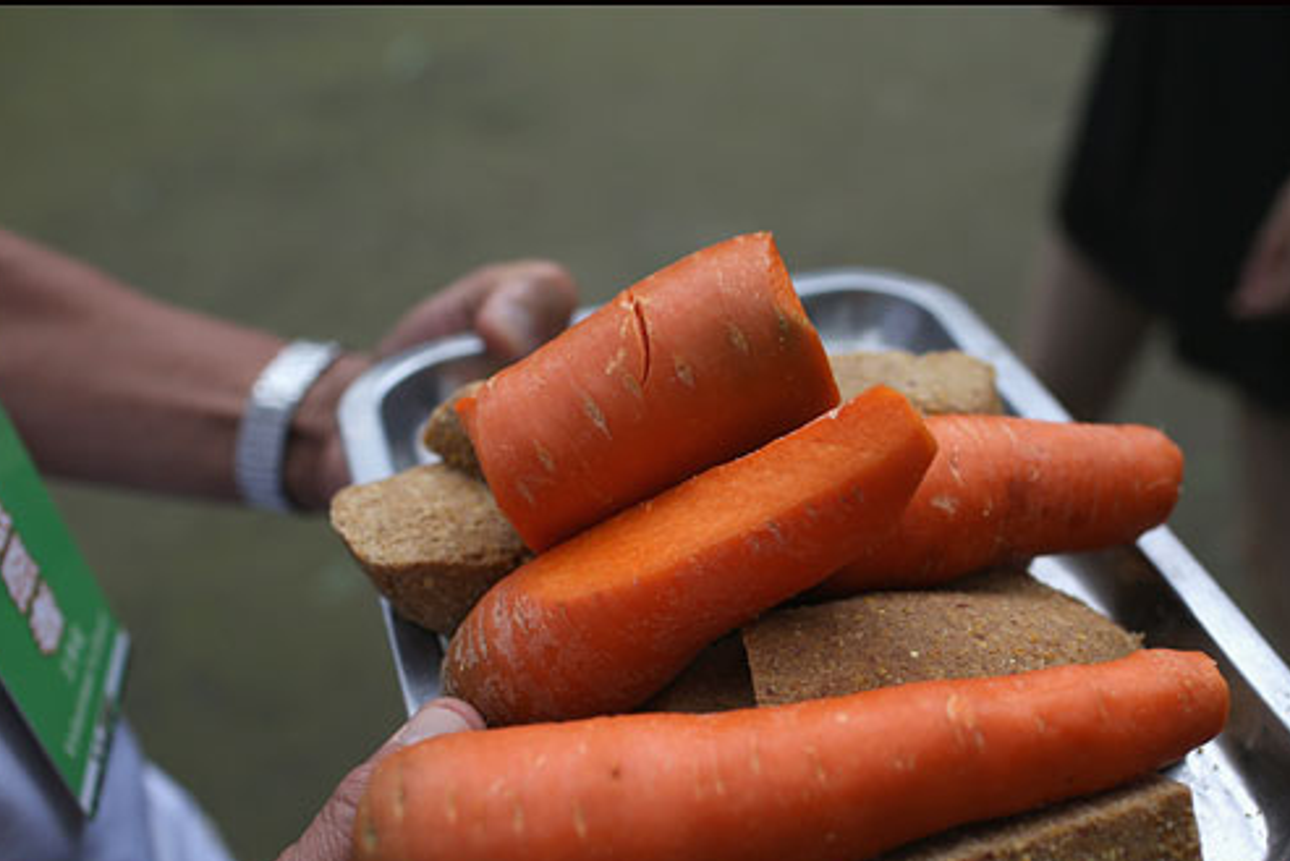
Can you tell how far the wristwatch at [276, 420] is from the camera?
1. 55.2 cm 2. 429.5 cm 3. 216.8 cm 4. 109.4 cm
1
What's the range from the camera to the square bread piece at [990, 859]?
1. 38.1 cm 2. 166.7 cm 3. 79.7 cm 4. 18.2 cm
1
